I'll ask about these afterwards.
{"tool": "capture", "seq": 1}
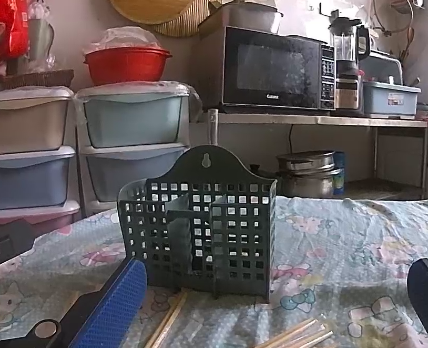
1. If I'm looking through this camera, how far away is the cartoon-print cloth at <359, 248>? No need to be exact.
Maybe 43 cm.
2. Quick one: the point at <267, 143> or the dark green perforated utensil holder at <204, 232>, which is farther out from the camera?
It's the point at <267, 143>.
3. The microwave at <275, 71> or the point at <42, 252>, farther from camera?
The microwave at <275, 71> lies farther out.
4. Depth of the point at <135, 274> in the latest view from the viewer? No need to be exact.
11 cm or so.
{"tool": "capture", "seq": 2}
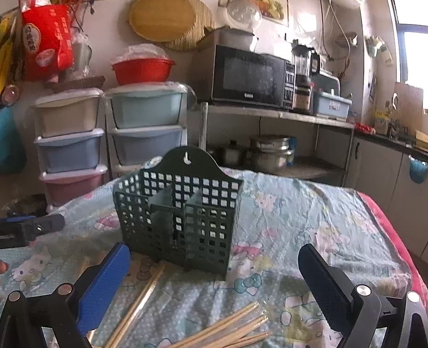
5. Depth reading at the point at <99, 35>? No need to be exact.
Close to 82 cm.
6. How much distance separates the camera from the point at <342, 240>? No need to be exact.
Close to 33 cm.
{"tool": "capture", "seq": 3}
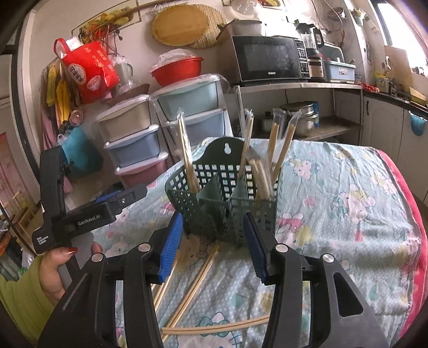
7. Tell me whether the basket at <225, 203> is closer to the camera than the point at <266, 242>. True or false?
false
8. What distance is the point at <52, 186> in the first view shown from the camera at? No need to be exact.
About 86 cm.
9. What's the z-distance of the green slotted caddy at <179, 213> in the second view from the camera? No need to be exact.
Depth: 25 cm.
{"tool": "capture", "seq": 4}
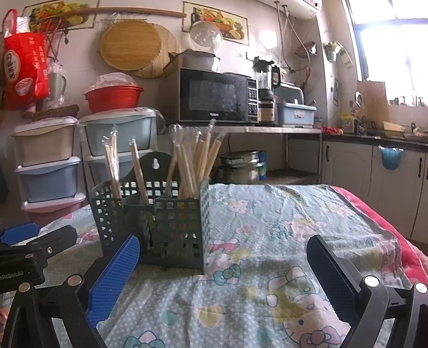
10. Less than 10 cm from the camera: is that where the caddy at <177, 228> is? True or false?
false
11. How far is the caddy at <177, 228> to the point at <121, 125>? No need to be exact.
Somewhere around 67 cm.
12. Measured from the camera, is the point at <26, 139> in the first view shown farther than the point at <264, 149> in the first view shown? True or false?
false
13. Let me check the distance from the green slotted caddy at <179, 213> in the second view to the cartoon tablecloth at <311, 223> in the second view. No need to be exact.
Just about 29 cm.
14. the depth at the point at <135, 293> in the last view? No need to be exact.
That's 21 cm.
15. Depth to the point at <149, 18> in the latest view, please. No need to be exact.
Close to 102 cm.
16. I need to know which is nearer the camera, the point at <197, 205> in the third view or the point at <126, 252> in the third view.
The point at <197, 205> in the third view is the nearer one.
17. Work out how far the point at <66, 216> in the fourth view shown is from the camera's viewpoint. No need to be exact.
About 43 cm from the camera.
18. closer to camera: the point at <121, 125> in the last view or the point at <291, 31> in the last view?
the point at <121, 125> in the last view
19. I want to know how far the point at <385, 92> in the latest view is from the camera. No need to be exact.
Its depth is about 128 cm.
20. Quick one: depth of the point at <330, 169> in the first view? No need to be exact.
Looks like 114 cm.
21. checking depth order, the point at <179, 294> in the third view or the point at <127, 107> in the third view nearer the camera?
Should be the point at <179, 294> in the third view.
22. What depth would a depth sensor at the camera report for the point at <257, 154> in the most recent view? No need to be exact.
Looks like 113 cm.
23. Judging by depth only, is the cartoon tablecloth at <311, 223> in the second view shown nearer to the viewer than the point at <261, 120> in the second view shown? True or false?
true
